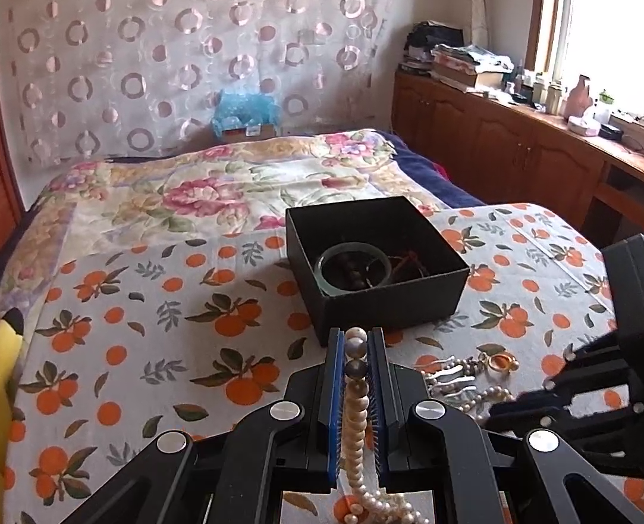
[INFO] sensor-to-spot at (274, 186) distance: 1.14 metres
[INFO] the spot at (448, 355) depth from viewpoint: 0.28 metres
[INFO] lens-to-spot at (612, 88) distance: 1.20 metres
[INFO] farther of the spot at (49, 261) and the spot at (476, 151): the spot at (476, 151)
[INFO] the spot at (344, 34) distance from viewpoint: 1.85 metres
